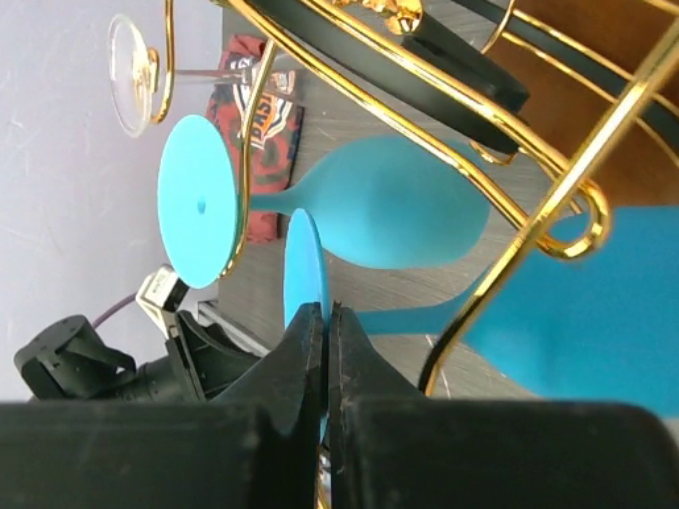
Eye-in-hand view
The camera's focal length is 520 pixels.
- Tell which is farther away: point (119, 79) or point (542, 434).
- point (119, 79)
- How far away does point (310, 179) sit from the point where this was shot? Write numbers in words.
- twenty-seven centimetres
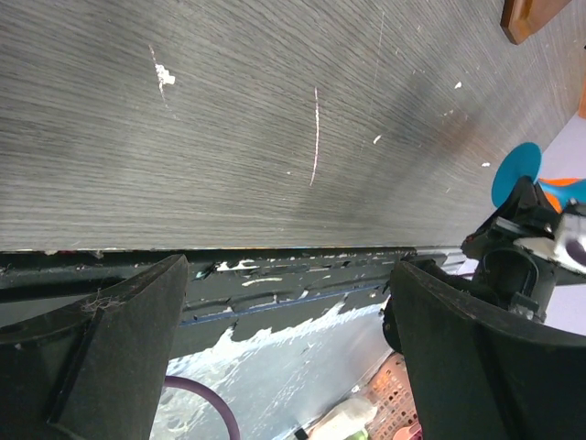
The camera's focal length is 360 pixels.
- Tell which is farther away: point (97, 356) or point (135, 236).
- point (135, 236)
- How far away does point (84, 385) sit from the point where this was shot? Write numbers in words.
- eight centimetres
